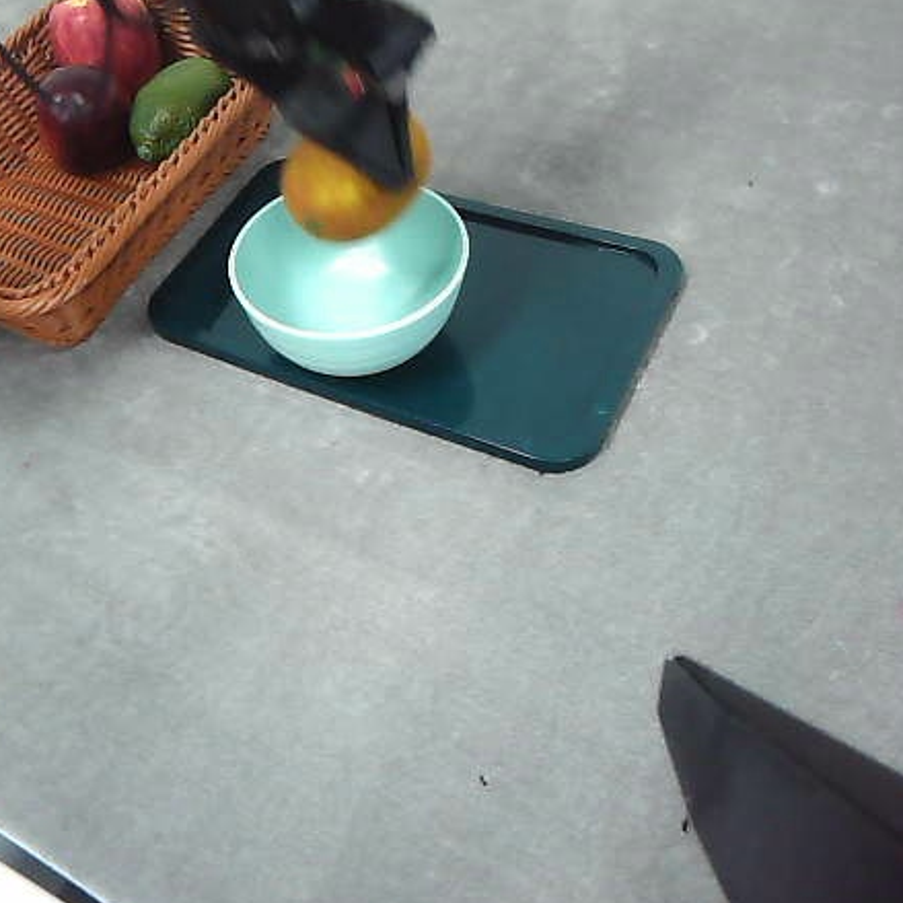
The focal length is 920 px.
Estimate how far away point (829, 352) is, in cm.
46.0
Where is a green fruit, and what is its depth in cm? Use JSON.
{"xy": [171, 103], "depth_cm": 55.9}
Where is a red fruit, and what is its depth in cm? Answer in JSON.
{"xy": [81, 21], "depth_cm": 59.5}
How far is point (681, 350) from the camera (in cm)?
47.2
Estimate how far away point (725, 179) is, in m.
0.54
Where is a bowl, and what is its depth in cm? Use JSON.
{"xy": [346, 309], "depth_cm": 49.8}
